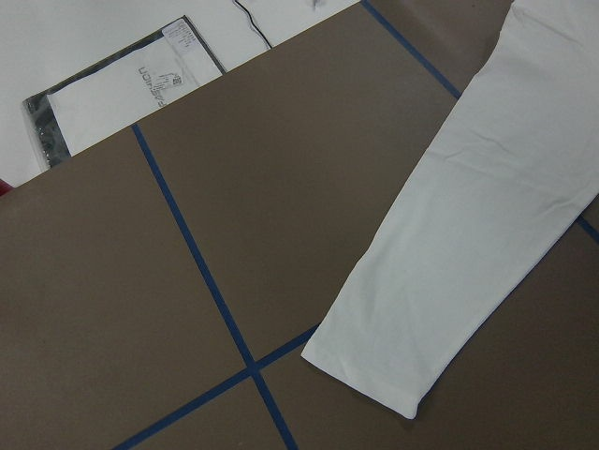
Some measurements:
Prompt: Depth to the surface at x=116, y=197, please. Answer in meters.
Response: 0.593 meters

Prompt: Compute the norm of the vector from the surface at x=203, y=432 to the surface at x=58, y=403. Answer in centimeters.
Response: 17.7 centimeters

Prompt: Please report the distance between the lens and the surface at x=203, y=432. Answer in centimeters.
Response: 45.8 centimeters

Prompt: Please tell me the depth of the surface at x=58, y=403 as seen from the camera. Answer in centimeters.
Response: 49.2 centimeters

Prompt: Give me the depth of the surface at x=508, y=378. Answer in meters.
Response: 0.437 meters

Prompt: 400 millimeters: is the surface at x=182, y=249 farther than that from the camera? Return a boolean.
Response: True

